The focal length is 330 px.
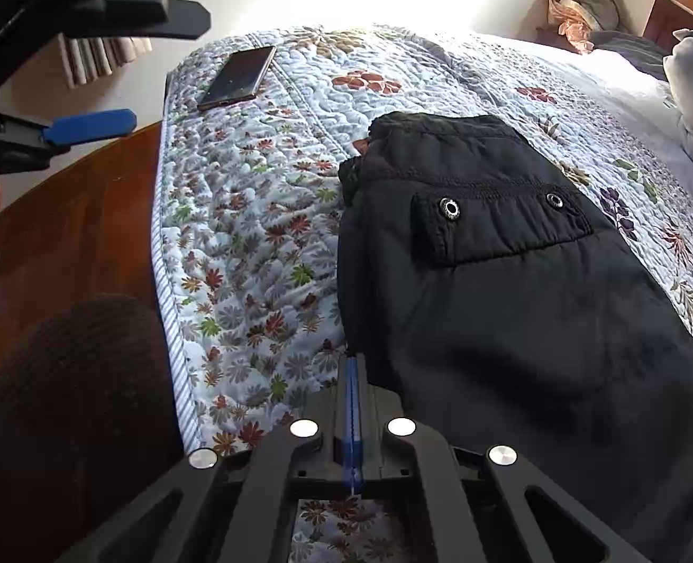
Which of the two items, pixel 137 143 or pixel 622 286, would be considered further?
pixel 137 143

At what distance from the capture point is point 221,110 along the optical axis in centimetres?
30.6

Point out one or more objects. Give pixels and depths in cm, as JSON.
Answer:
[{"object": "floral quilt", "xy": [254, 237], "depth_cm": 20.0}]

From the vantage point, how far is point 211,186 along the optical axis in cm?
23.8

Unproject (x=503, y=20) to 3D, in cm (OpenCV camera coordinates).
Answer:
(79.8, -133.3, 111.6)

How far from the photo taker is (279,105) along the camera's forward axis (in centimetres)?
29.2

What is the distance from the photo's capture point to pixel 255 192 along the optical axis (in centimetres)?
22.2

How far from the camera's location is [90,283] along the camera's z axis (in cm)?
78.6

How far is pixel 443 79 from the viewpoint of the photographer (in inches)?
14.79

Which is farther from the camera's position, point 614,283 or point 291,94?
point 291,94

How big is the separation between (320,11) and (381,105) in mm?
996

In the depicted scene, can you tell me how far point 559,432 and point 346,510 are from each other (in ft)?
0.337

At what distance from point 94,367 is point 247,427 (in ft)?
0.274

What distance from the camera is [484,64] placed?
45.2cm

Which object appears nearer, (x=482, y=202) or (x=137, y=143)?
(x=482, y=202)

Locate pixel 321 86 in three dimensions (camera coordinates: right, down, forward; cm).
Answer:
(-2.8, -21.5, 31.6)

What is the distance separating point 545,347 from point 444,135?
14.4 centimetres

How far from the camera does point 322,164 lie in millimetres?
235
